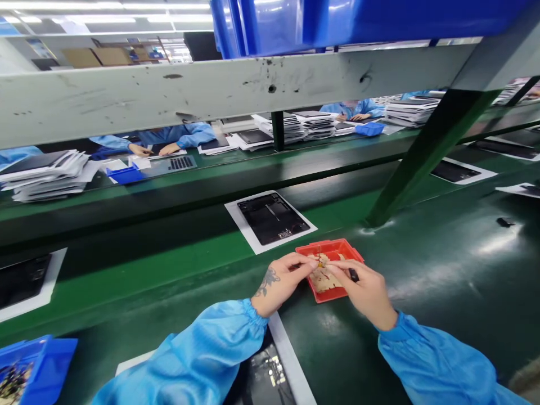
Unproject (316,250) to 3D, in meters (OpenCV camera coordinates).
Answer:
(0.120, 0.162, 0.455)

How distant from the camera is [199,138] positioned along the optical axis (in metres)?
1.090

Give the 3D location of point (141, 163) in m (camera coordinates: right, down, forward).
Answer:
(-0.695, -0.278, 0.996)

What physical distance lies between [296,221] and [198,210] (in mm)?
355

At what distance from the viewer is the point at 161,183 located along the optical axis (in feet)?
2.823

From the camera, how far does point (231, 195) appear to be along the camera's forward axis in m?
0.706

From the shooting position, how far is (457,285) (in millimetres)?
369

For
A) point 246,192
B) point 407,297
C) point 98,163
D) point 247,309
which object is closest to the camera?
point 247,309

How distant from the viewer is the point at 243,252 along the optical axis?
48.3 centimetres

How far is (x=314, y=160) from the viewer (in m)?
1.067

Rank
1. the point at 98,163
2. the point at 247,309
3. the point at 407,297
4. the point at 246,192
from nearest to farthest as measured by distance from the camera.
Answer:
the point at 247,309 → the point at 407,297 → the point at 246,192 → the point at 98,163

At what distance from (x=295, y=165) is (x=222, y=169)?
41.8cm

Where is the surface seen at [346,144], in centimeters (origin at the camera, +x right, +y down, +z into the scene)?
(48.0, -47.7, 108.5)

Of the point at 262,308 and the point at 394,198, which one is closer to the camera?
the point at 262,308

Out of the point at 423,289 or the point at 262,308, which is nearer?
the point at 262,308

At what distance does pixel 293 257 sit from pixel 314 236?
20.9 cm

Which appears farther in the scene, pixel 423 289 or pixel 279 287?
pixel 423 289

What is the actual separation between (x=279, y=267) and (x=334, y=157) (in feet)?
3.343

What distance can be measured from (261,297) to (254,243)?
239 millimetres

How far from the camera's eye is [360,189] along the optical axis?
695mm

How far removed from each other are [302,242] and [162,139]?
4.147 ft

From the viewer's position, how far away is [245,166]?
38.64 inches

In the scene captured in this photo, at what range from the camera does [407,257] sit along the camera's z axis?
0.434m
